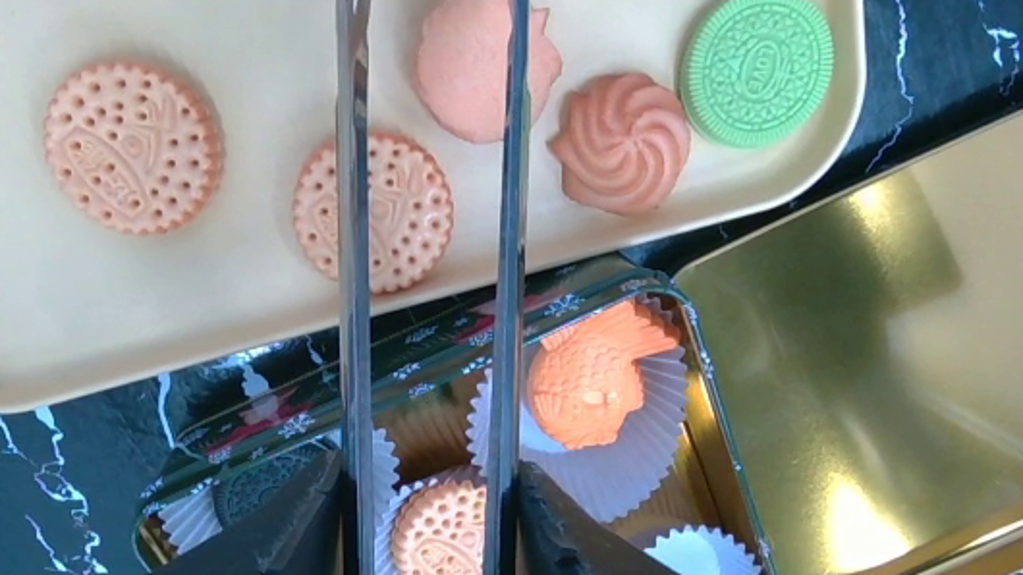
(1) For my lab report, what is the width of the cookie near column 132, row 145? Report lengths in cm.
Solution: Approximately 4.8 cm.
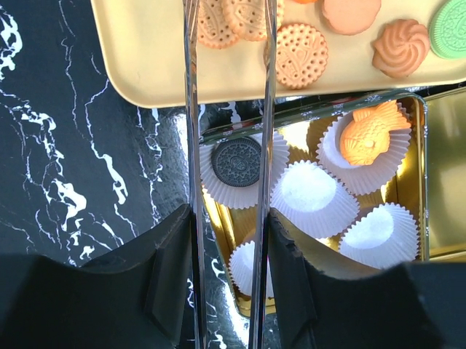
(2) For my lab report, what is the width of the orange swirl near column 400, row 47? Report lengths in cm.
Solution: Approximately 3.9 cm.
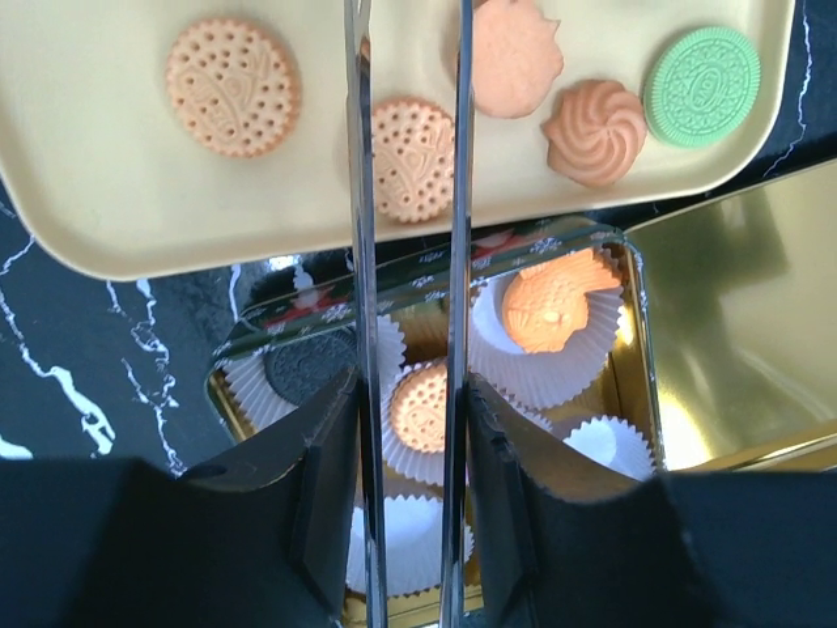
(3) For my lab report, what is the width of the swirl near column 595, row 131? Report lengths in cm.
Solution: Approximately 4.0 cm.
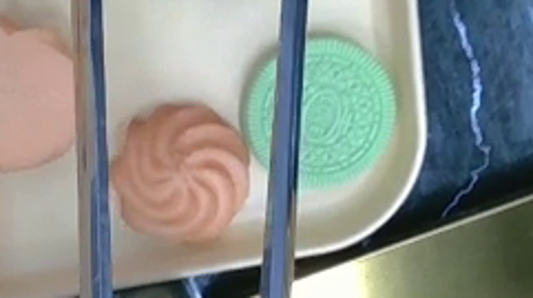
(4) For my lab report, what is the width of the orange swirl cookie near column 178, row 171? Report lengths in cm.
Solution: Approximately 4.0 cm.
